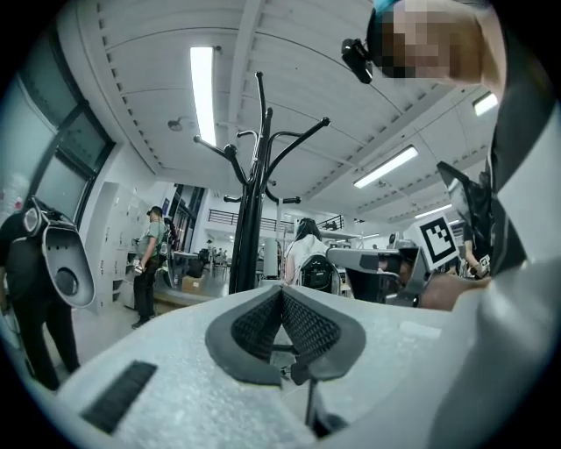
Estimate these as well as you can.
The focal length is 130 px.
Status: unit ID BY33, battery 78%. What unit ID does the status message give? The unit ID is BY33.
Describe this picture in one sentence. A fisheye view from a gripper shows a black branching stand in a bright indoor room, with several people around and long lights on the ceiling.
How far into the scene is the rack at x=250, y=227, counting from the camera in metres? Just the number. 0.3
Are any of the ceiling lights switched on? Yes, they are on.
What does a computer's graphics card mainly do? It produces the images that are shown on the screen.
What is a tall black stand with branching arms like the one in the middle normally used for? It is normally used for hanging up coats, hats and bags.
